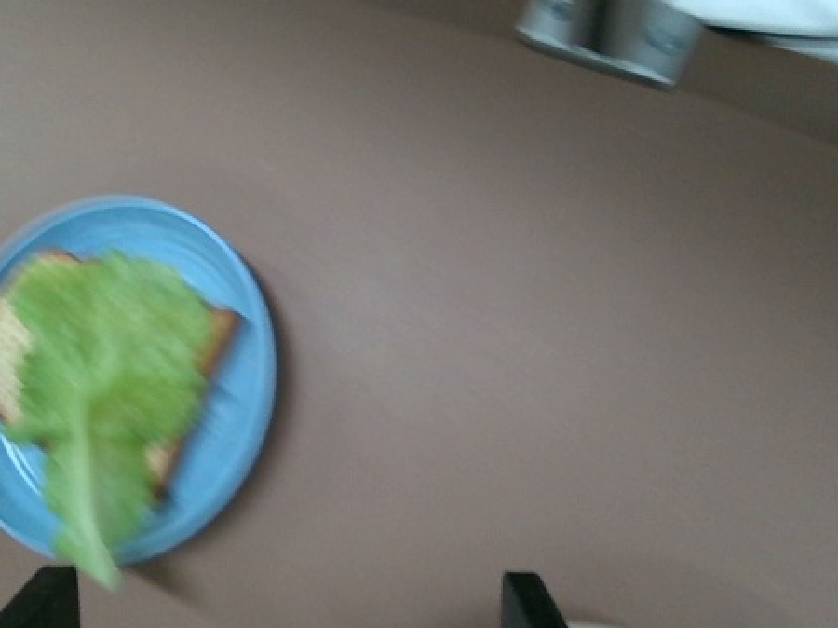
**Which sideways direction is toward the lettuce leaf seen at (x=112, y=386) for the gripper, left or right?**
Left.

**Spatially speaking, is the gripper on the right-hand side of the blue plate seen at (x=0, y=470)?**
Yes.

